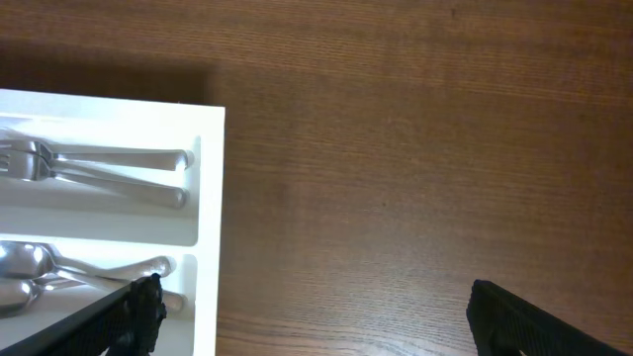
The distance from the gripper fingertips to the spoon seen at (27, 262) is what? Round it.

14 in

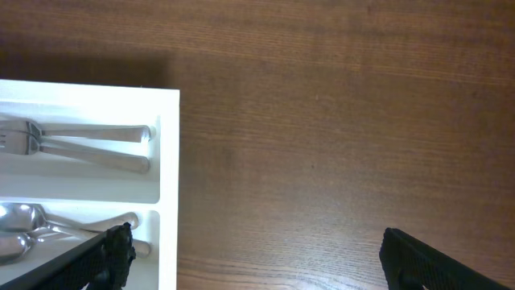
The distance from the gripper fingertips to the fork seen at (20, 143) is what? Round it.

14 in

